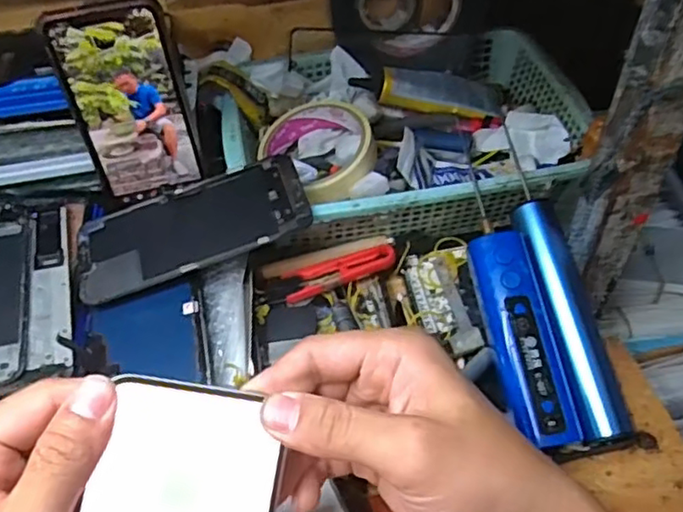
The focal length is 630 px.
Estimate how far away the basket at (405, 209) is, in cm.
49.3
